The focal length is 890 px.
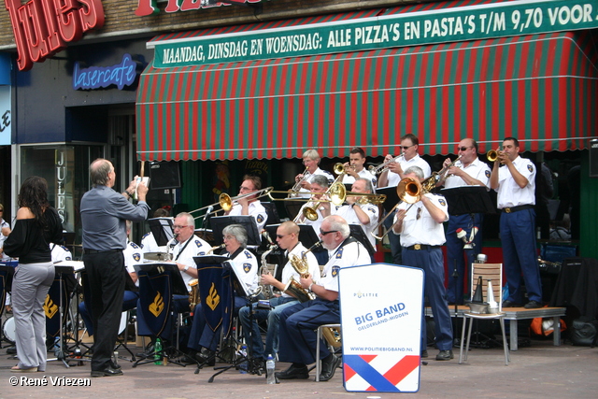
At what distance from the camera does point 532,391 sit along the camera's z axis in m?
8.10

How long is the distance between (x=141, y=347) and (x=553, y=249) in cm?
580

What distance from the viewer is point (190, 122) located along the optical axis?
50.7 ft

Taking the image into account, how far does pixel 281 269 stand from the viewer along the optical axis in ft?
39.0

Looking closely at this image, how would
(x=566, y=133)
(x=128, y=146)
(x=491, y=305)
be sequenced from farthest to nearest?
(x=128, y=146), (x=566, y=133), (x=491, y=305)

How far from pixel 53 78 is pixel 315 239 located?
9.12 metres

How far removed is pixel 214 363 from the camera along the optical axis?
394 inches

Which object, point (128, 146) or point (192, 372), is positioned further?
point (128, 146)

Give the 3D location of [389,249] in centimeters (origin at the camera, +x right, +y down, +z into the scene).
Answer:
(139, 76, 1374)

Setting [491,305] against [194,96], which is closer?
[491,305]

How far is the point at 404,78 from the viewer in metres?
13.0

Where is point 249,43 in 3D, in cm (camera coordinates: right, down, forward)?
(-82, -261, 1493)

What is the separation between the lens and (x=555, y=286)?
11.2 meters

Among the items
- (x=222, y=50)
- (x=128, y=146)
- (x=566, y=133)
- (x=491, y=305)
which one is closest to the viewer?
(x=491, y=305)

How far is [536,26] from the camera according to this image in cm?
1182

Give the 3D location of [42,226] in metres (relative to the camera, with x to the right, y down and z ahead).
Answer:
(-2.74, 0.29, 9.54)

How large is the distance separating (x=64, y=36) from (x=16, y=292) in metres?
8.42

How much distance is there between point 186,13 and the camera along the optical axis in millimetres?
15852

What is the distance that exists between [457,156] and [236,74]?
4.24 m

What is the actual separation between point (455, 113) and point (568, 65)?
171 centimetres

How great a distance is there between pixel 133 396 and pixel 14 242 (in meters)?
2.35

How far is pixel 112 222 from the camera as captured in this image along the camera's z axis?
30.1 ft

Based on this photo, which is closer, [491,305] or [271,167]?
[491,305]
